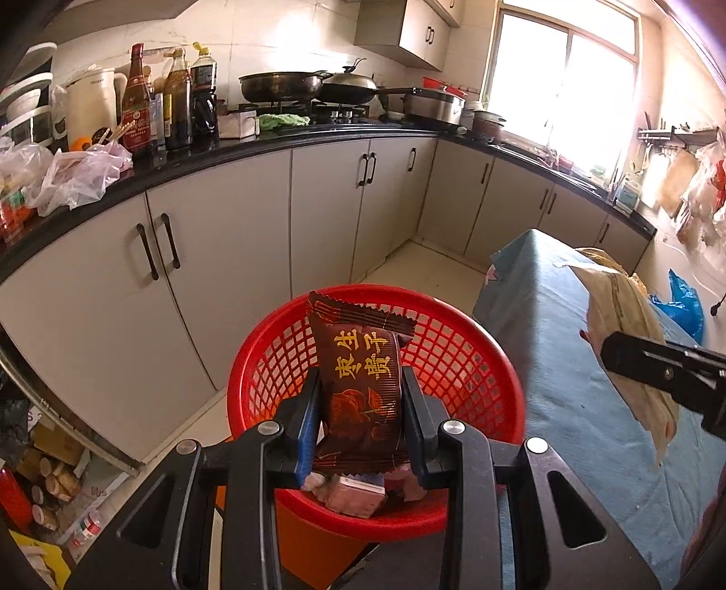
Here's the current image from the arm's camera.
Q: Please verify whether the lens is less than 200 millimeters from the spot at <170, 164>. (Y/N)
A: N
Q: Please verify whether the lens is less than 260 millimeters from the spot at <245, 410>. (Y/N)
A: Y
Q: Please verify whether the lens is less than 60 millimeters from the spot at <317, 409>. (Y/N)
A: N
Q: Please verify whether the lens is less than 200 millimeters from the spot at <333, 364>. (Y/N)
A: Y
Q: Please verify whether the lens is less than 300 millimeters from the spot at <223, 168>. (Y/N)
A: N
